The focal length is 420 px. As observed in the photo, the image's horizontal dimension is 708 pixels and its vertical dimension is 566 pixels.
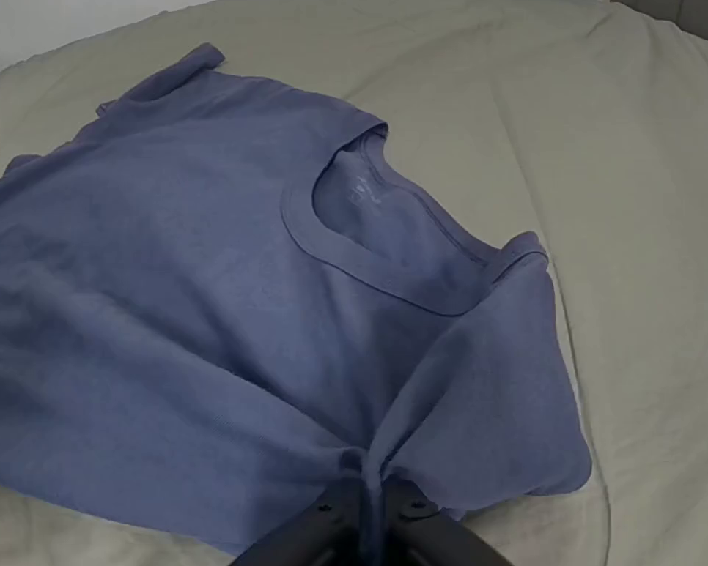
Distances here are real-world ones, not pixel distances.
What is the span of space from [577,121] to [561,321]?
219mm

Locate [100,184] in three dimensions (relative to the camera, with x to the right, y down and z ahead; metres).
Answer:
(-0.186, -0.074, 0.265)

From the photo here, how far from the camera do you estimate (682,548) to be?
0.113m

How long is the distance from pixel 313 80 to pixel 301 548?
0.397 meters

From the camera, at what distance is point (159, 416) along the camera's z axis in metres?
0.158

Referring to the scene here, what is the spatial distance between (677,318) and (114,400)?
0.293 meters

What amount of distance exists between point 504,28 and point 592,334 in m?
0.476

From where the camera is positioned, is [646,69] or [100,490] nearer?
[100,490]

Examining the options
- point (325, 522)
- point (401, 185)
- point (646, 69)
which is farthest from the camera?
point (646, 69)

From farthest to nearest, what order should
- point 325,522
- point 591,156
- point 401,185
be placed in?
point 591,156 > point 401,185 > point 325,522

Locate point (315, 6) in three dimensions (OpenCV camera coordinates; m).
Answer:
(-0.073, -0.489, 0.633)

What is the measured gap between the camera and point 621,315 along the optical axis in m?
0.192

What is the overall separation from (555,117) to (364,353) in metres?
0.279

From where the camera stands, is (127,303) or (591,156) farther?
(591,156)

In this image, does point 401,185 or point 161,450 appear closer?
point 161,450

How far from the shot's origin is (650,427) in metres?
0.151

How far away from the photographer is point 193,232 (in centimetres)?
22.8

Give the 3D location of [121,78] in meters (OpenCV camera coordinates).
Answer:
(-0.319, -0.282, 0.473)

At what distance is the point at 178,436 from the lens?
15.4 cm

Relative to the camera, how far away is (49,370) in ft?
0.577

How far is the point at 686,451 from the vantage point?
5.55 inches

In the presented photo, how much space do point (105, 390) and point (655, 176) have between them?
0.389m

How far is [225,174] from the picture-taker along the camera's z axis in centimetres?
26.3
